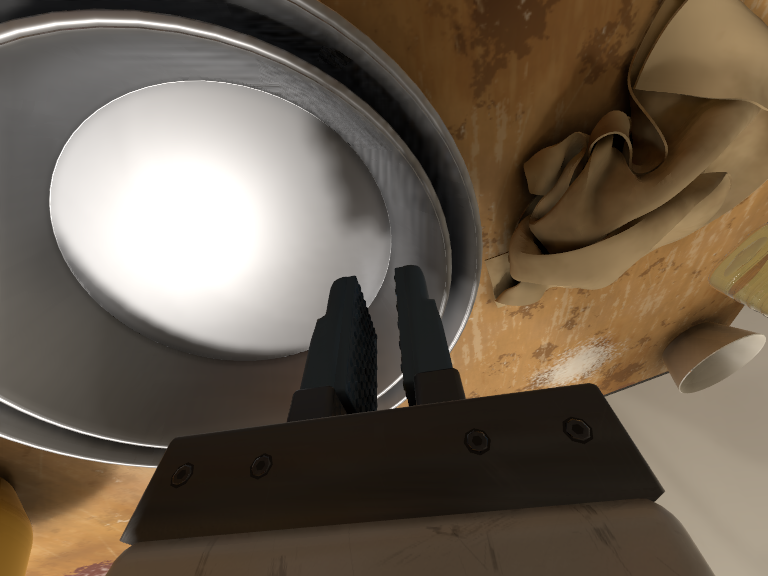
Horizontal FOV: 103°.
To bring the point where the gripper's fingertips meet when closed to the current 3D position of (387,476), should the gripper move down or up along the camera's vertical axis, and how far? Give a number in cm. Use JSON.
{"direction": "down", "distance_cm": 2.7}

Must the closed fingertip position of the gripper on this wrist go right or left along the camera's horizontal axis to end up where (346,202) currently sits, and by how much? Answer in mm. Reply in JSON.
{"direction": "left", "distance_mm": 21}

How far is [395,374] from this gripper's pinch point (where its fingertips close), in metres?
0.065

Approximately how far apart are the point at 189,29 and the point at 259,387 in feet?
0.609

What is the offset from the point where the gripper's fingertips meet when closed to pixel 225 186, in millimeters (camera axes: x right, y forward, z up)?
(-76, 15, 56)

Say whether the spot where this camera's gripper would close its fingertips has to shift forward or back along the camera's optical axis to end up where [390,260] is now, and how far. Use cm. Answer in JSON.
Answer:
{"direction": "forward", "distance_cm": 6.1}

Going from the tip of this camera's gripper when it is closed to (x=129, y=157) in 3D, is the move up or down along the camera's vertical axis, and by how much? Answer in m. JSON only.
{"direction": "up", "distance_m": 0.064}

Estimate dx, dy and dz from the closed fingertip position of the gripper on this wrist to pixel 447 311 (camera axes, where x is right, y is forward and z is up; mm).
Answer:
(35, 36, -5)

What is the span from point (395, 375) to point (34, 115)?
181mm

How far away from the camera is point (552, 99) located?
0.174 metres

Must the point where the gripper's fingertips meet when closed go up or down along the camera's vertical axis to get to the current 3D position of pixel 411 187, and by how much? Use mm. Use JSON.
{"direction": "up", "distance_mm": 48}

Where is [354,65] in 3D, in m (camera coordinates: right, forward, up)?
(-0.009, 0.095, 0.070)

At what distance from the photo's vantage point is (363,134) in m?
0.116

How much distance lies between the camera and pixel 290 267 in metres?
0.180

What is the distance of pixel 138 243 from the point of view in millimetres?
152

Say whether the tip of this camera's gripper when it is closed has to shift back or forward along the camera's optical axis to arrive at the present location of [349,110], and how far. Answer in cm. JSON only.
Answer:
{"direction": "back", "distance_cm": 3.4}

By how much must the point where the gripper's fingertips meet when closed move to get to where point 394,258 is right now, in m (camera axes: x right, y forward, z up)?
(0.006, 0.056, 0.026)

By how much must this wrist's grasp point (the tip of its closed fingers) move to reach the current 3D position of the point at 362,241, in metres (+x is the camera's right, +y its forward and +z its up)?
(-0.013, 0.050, 0.035)

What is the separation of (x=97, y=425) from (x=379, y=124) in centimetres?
18.8

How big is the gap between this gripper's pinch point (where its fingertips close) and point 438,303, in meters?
0.035
